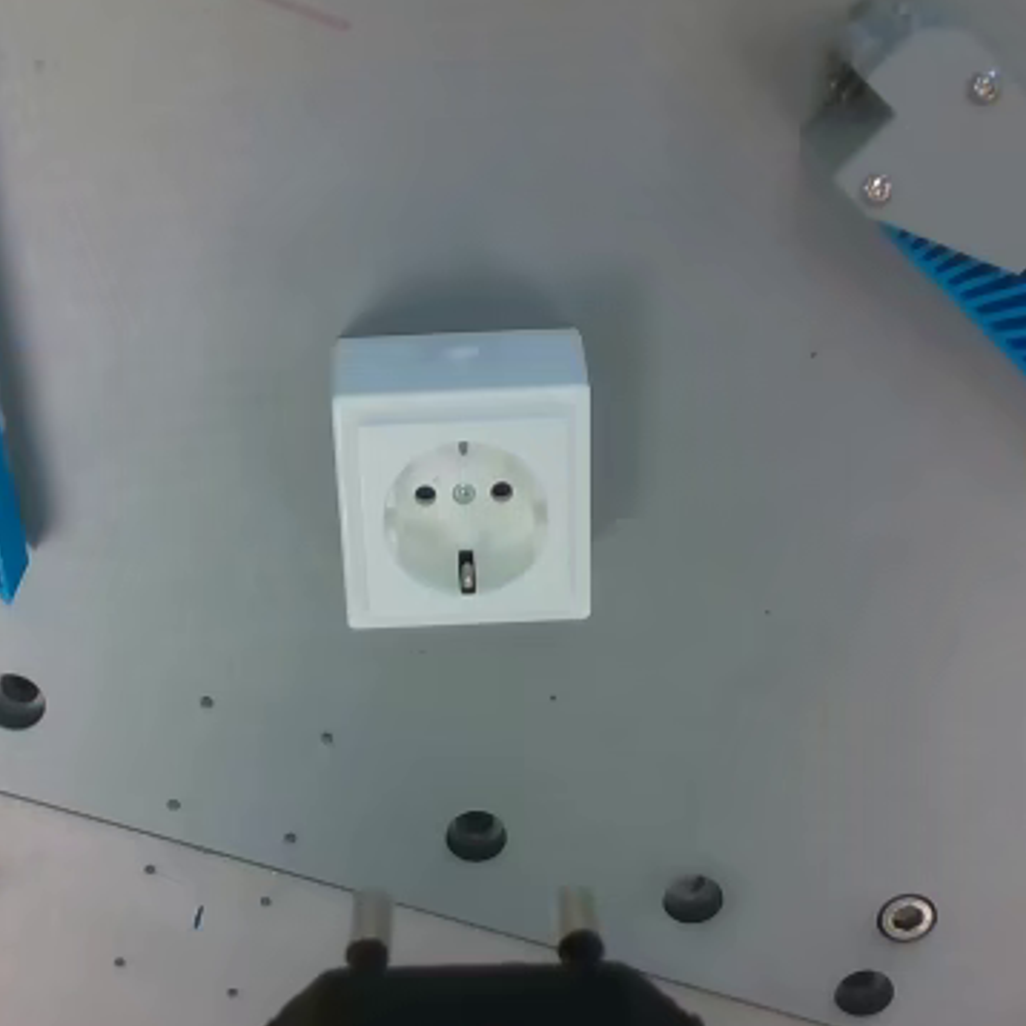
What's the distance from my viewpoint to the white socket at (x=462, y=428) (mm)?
It's about 407 mm away.
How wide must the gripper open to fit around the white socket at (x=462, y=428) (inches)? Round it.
Maybe 2 in.
